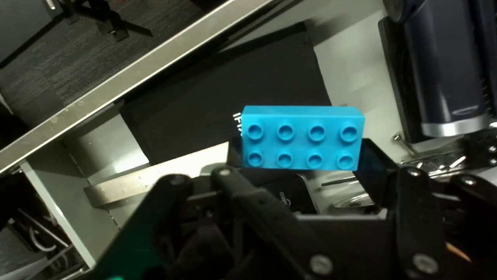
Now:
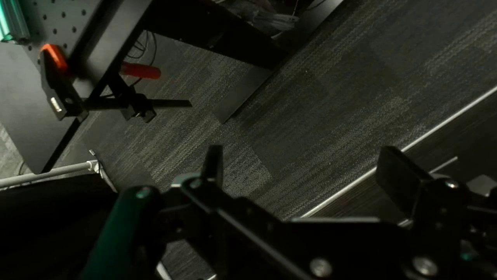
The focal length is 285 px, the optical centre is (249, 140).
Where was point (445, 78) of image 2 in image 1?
hidden
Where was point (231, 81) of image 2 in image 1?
[172, 21]
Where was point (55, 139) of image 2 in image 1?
[18, 37]
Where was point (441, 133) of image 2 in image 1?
hidden
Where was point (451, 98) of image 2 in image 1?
hidden
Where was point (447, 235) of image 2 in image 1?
on the gripper
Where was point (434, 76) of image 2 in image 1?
hidden
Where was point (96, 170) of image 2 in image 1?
out of view
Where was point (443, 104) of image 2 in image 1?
hidden
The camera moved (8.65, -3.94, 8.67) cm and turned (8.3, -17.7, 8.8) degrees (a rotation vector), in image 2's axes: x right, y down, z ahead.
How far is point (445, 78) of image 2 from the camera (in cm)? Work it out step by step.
Match in image 1: hidden, so can't triangulate
Depth ≈ 99.0 cm
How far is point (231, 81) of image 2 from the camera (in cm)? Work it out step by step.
Match in image 1: (172, 21)
Lens distortion: small
Corrected for the turn = (172, 21) rotated by (-8.3, 17.7, -8.8) degrees = (250, 76)
Parallax in x = 250 - 231 = 19 px
Pixels from centre = 250 - 249 = 1 px
Depth = (focal length × move right - pixels from centre × move ahead) / parallax = (285 × 8.65 - 1 × 8.67) / 19 = (2465.25 - 8.67) / 19 = 2456.58 / 19 = 129.3 cm
